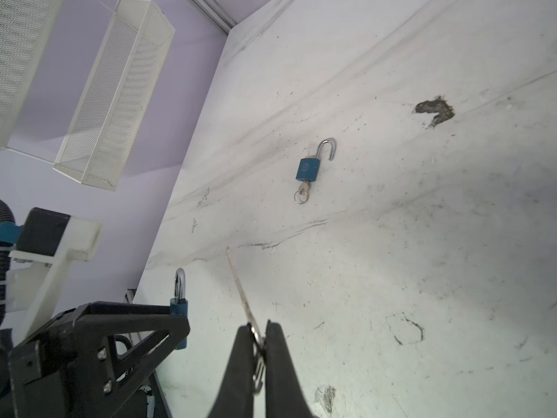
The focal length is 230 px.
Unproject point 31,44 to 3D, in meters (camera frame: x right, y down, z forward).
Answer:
(-0.399, -0.249, 0.334)

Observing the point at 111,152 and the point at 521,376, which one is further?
the point at 111,152

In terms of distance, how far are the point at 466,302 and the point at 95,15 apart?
2.298ft

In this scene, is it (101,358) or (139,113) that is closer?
(101,358)

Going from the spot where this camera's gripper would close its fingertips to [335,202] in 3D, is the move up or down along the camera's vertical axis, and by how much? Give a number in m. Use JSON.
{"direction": "up", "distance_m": 0.055}

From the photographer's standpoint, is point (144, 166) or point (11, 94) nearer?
point (11, 94)

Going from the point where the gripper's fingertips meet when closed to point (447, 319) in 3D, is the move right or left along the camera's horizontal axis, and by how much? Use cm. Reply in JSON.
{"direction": "right", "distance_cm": 12.2}

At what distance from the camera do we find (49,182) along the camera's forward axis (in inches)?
17.30

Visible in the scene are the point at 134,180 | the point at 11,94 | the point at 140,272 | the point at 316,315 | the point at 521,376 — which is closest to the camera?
the point at 521,376

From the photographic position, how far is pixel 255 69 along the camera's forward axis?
446 millimetres

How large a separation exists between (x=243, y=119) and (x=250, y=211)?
0.595ft

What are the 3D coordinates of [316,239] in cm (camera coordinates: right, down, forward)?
(3.9, 3.0, 25.5)

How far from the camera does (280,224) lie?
295 millimetres

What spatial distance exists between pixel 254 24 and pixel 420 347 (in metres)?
0.593

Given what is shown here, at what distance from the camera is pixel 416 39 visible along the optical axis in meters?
0.241

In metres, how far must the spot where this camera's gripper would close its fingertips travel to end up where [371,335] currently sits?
0.140

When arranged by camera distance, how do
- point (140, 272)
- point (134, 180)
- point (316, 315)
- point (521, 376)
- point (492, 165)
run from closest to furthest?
point (521, 376)
point (492, 165)
point (316, 315)
point (134, 180)
point (140, 272)

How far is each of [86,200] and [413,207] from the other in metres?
0.615

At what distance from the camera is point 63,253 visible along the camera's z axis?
15.8 centimetres

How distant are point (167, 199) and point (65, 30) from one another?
0.377m

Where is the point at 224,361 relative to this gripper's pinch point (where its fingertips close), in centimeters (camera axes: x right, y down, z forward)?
(-5.9, 13.2, 20.0)

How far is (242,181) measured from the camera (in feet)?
1.232

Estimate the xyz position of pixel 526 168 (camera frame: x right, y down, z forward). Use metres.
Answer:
(0.158, -0.025, 0.166)

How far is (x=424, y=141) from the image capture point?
0.692 feet

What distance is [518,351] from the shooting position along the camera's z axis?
0.149 metres

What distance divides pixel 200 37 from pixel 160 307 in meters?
0.641

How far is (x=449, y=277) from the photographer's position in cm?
17.7
